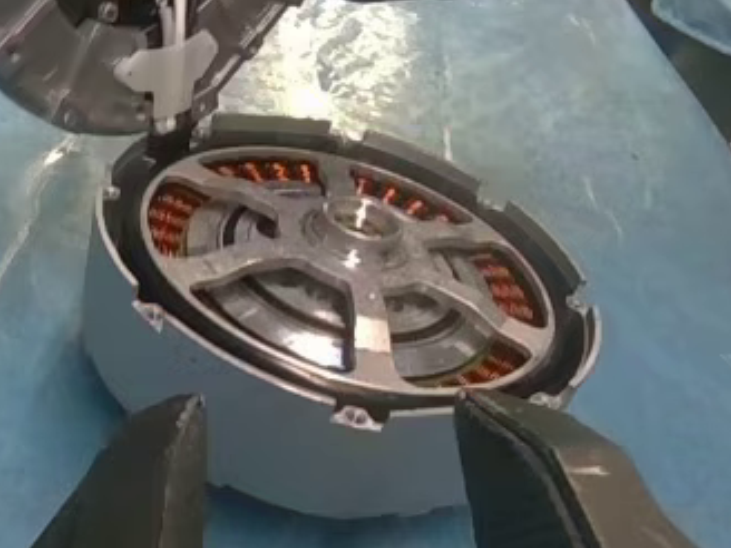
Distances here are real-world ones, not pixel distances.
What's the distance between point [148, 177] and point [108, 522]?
9.2 cm.

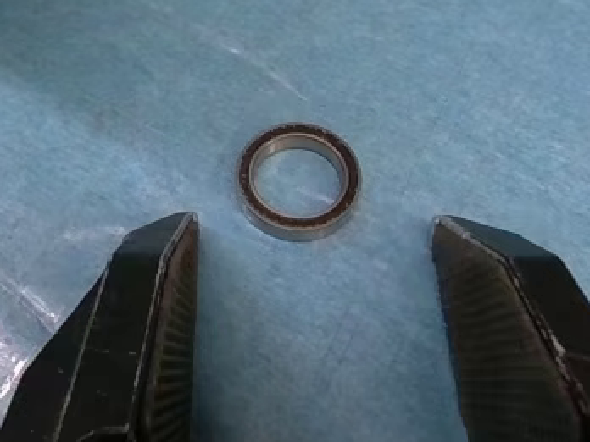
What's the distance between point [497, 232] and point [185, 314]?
4.7 cm.

